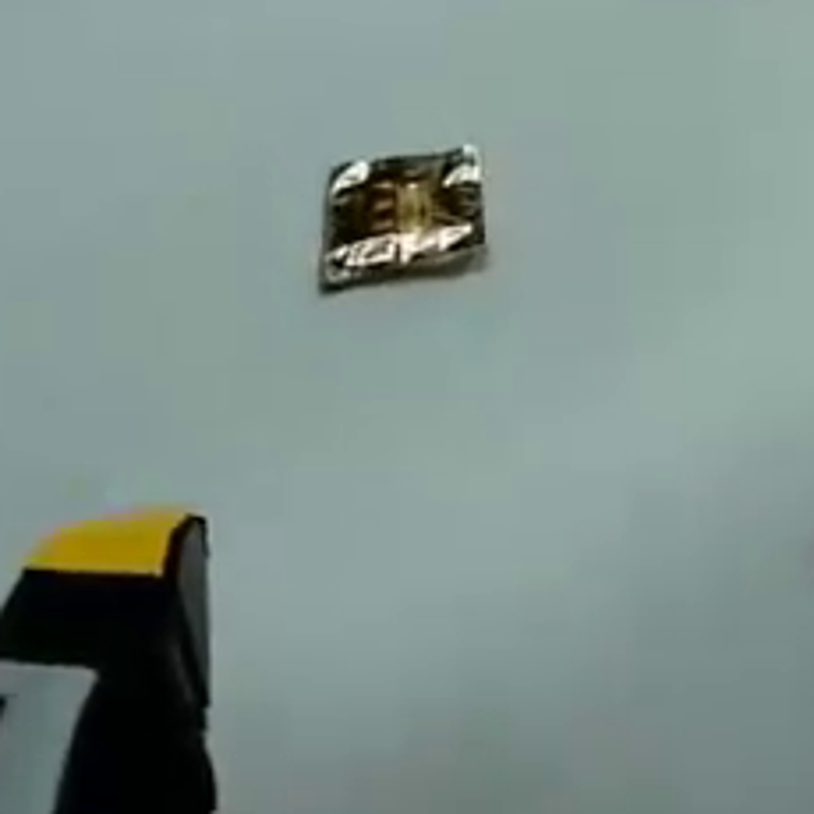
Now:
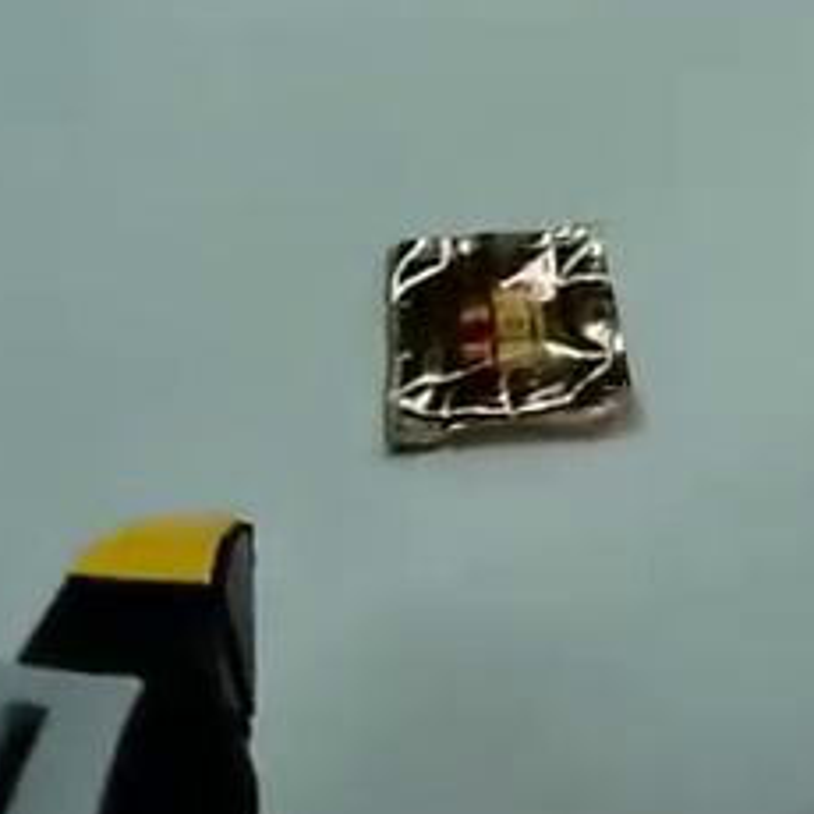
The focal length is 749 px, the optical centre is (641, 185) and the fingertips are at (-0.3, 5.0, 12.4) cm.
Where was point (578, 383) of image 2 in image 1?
[453, 239]
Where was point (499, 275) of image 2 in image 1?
[404, 180]
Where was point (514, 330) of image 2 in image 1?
[410, 211]
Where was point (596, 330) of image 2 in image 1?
[466, 208]
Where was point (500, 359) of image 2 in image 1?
[399, 229]
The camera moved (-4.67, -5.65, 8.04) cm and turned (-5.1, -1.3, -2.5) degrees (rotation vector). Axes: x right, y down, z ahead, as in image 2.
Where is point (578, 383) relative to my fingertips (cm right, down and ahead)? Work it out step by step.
Same point in image 1: (453, 239)
Lens distortion: small
With the camera's turn undone = (453, 239) rotated by (5.1, 1.3, 2.5) degrees = (471, 164)
Shift in y = 164 - 383 = -219 px
Pixels from centre = 164 - 185 = -21 px
Depth = (focal length * move down - pixels from centre * move ahead) / shift = (749 * (-5.65) - (-21) * 8.04) / (-219) = (-4231.85 - (-168.84)) / (-219) = -4063.01 / (-219) = 18.6 cm
Right of the camera = (x - centre x) * depth / focal length = (578 - 641) * 18.6 / 749 = -1.6 cm
Down from the camera = (y - centre y) * depth / focal length = (383 - 185) * 18.6 / 749 = 4.9 cm
Offset = (right, down, depth) - fingertips = (-1.6, 4.9, 18.6) - (-0.3, 5.0, 12.4) = (-1.3, -0.1, 6.2) cm
Is that point where the fingertips would close? no
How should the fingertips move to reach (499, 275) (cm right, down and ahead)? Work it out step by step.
Same point in image 1: (404, 180)
Lens distortion: small
With the camera's turn undone = (404, 180) rotated by (5.1, 1.3, 2.5) degrees = (423, 103)
Shift in y = 103 - 275 = -172 px
Pixels from centre = 103 - 185 = -82 px
Depth = (focal length * move down - pixels from centre * move ahead) / shift = (749 * (-5.65) - (-82) * 8.04) / (-172) = (-4231.85 - (-659.28)) / (-172) = -3572.57 / (-172) = 20.8 cm
Right of the camera = (x - centre x) * depth / focal length = (499 - 641) * 20.8 / 749 = -3.9 cm
Down from the camera = (y - centre y) * depth / focal length = (275 - 185) * 20.8 / 749 = 2.5 cm
Offset = (right, down, depth) - fingertips = (-3.9, 2.5, 20.8) - (-0.3, 5.0, 12.4) = (-3.6, -2.5, 8.4) cm
Is that point where the fingertips would close? no
